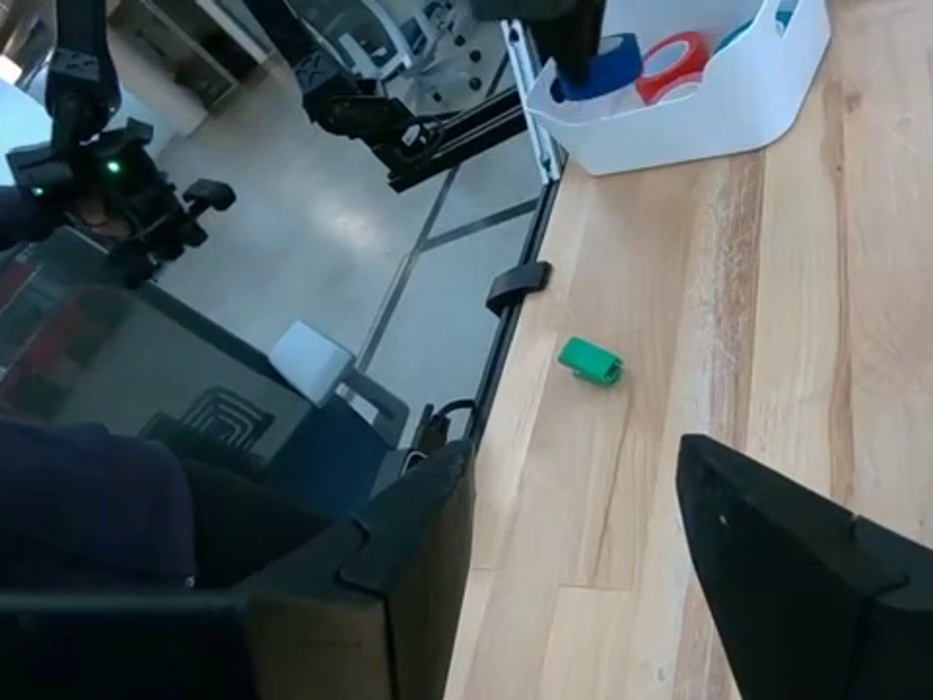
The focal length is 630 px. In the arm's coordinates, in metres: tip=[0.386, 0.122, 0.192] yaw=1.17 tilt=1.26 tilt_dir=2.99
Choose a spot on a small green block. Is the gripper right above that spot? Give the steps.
Small green block: at (595, 362)
Going straight down, the gripper lands: below the image
Gap right in the image ~ -0.075 m
Gap up in the image ~ 0.206 m
Image right, in the arm's axes = (cos(yaw), sin(yaw)) = (cos(1.17), sin(1.17)) = (0.390, 0.921)
Image up, in the arm's axes = (-sin(yaw), cos(yaw)) = (-0.921, 0.390)
Move = gap right * image right + gap up * image up = -0.075 * (0.390, 0.921) + 0.206 * (-0.921, 0.390) = (-0.219, 0.011) m
New position = tip + move = (0.386, 0.122) + (-0.219, 0.011) = (0.167, 0.133) m
Distance to move = sqrt((-0.219)**2 + 0.011**2) = 0.219 m
Lined up (within 0.02 m)? 0.219 >= 0.02, so no
